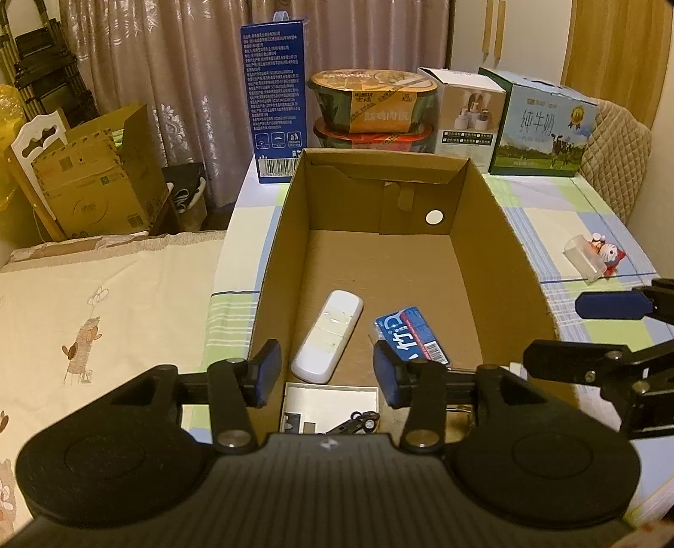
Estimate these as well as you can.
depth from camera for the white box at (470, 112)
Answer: 479 mm
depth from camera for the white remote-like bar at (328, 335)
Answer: 321 mm
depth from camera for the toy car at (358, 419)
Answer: 263 mm
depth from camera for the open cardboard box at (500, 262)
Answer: 288 mm
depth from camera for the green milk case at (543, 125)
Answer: 493 mm
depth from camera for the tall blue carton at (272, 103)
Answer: 431 mm
